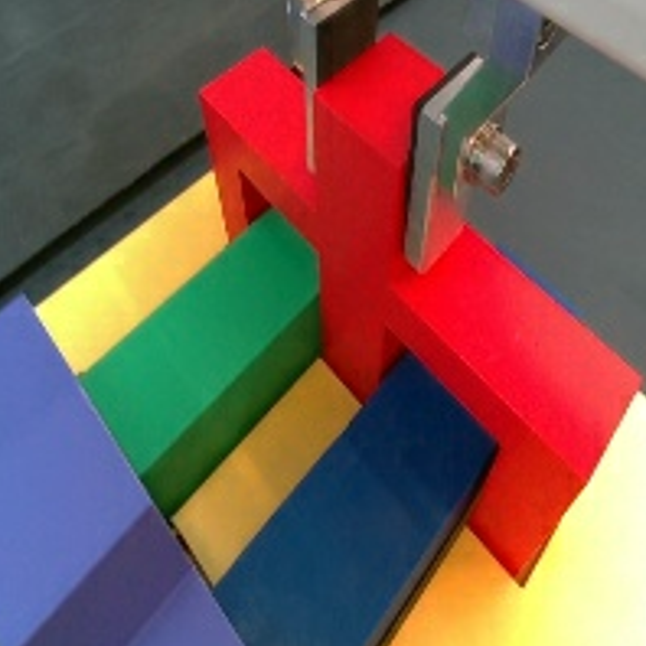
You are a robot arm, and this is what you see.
<question>Estimate the distance between the camera and pixel (272,252).</question>
<answer>195 mm.</answer>
<question>Taking depth into account, what's the distance between pixel (63,132) and pixel (122,569)?</question>
<answer>255 mm.</answer>
<question>Tell me the distance from the camera to pixel (442,318).</question>
<answer>138 mm.</answer>
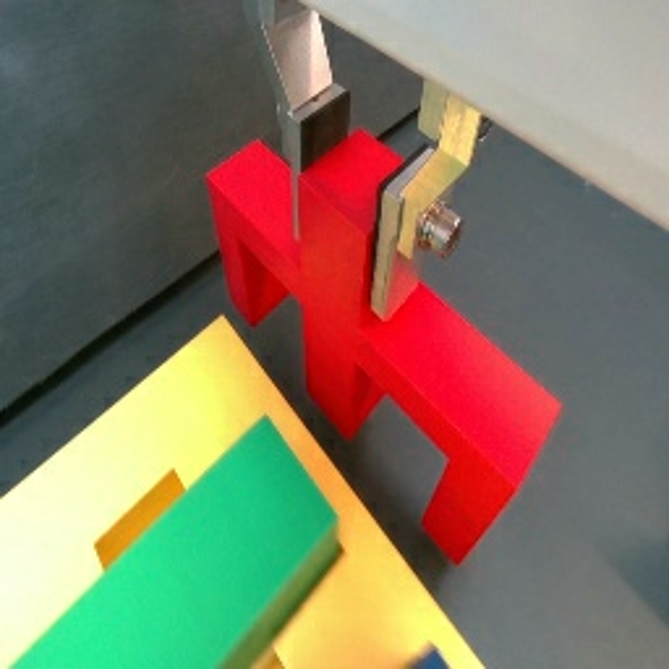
<question>Estimate the distance between the camera and pixel (369,215).</question>
<answer>128 mm.</answer>
<question>Taking depth into account, what's the distance between pixel (56,275) and pixel (231,176)?</question>
<answer>122 mm.</answer>
<question>Tell me the distance from the camera to pixel (327,401).</question>
<answer>205 mm.</answer>
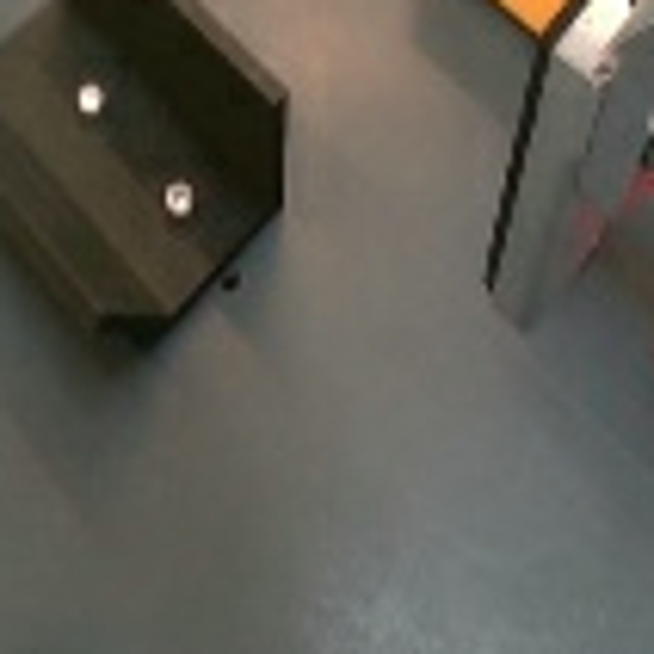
<question>Estimate the distance between the camera and pixel (379,52).</question>
<answer>390 mm.</answer>
<question>Taking depth into account, what's the distance between pixel (342,144) and pixel (379,52)?</question>
<answer>40 mm.</answer>
<question>Tell me the distance from the camera to pixel (200,484).</question>
<answer>315 mm.</answer>
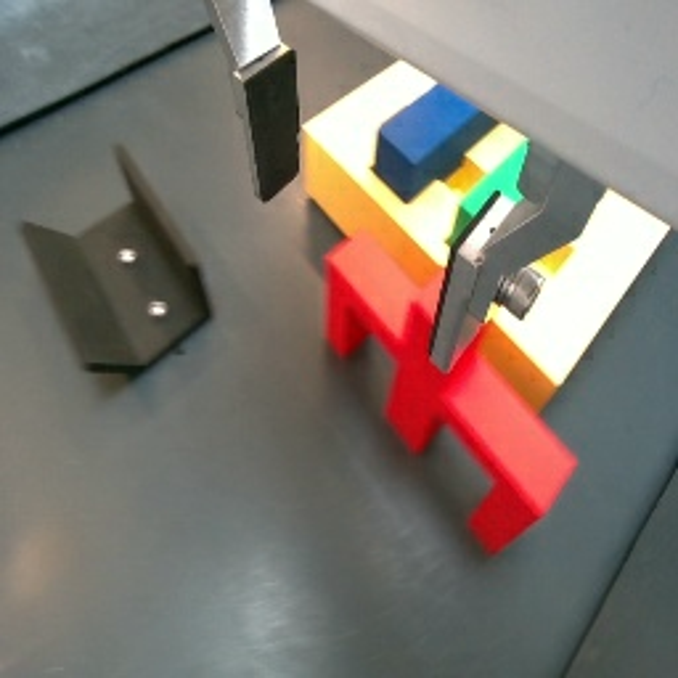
<question>Estimate the distance between the camera and pixel (189,78).</question>
<answer>441 mm.</answer>
<question>Taking depth into account, what's the distance between pixel (189,78) and pixel (578,258)?</question>
<answer>397 mm.</answer>
<question>Tell me the distance from the camera to pixel (425,181).</question>
<answer>292 mm.</answer>
